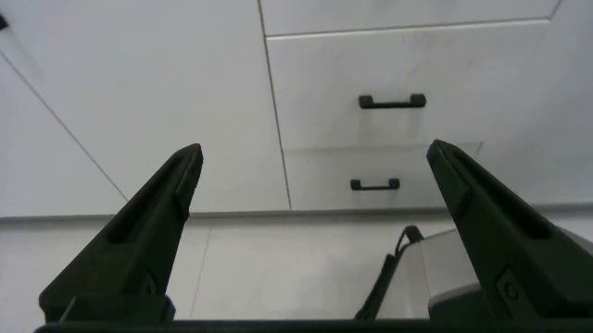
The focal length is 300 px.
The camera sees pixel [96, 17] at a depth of 39.6 centimetres.
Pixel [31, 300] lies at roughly 73.4 centimetres from the camera.
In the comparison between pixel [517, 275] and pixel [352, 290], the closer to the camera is pixel [517, 275].
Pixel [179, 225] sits 10.6 centimetres from the camera.
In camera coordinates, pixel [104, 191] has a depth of 66.8 centimetres.
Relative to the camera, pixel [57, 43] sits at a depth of 42.3 centimetres.
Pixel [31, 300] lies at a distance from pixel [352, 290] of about 77.4 centimetres.
